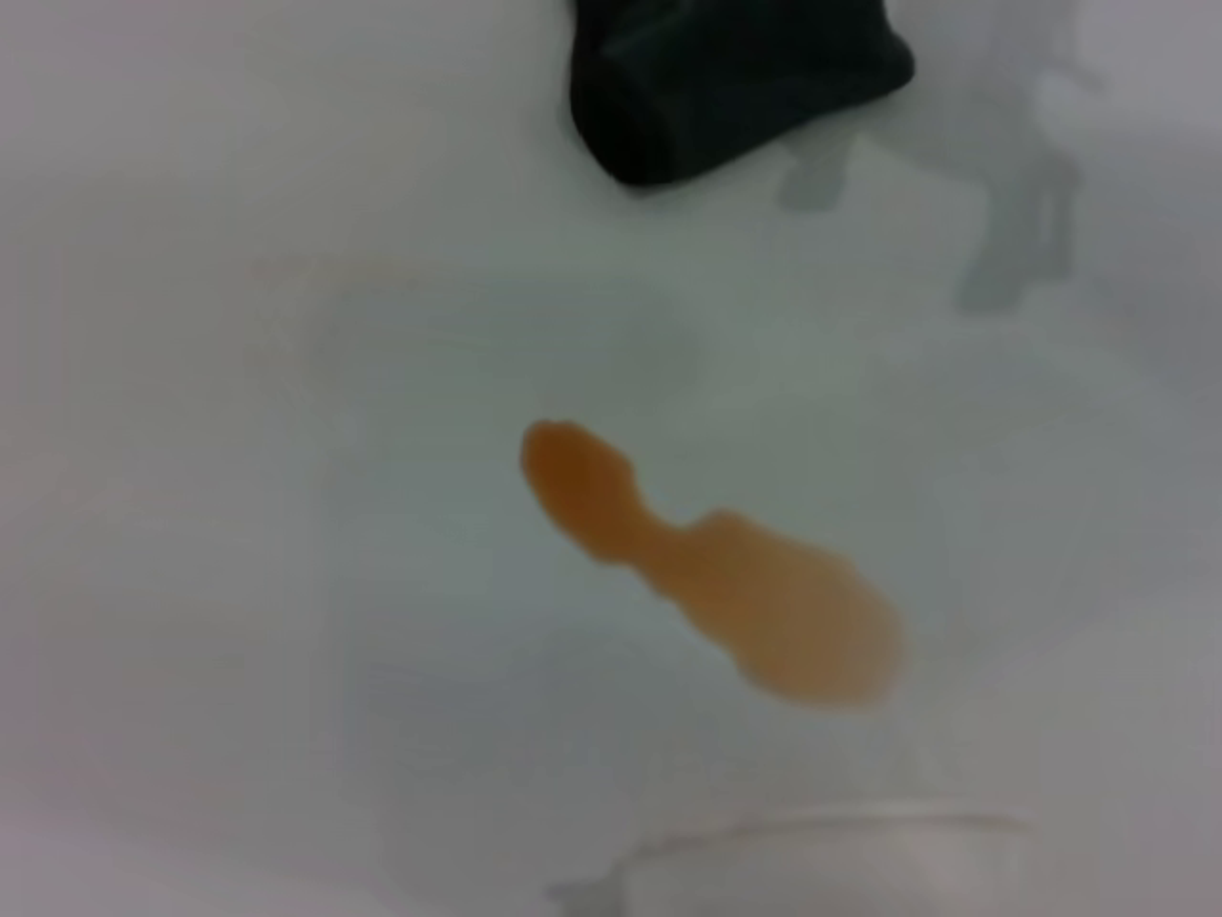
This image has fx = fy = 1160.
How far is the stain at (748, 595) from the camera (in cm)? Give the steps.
Real span: about 9.9 cm
Edge pixels: (533, 488), (898, 671)
Apparent span = sqrt((898 - 533)^2 + (671 - 488)^2) = 408 px
Distance from the camera = focal length * real span / apparent span = 1160 * 9.9 / 408 = 28.1 cm
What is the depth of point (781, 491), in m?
0.300
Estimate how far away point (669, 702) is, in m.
0.267
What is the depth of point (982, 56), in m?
0.403
